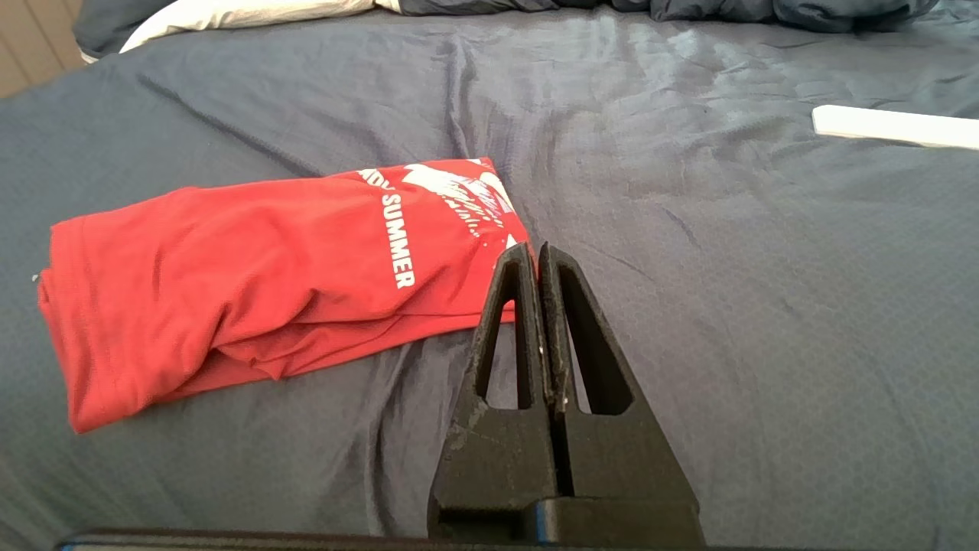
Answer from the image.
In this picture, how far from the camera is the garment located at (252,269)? The camera is 0.288 m from the garment located at (252,269).
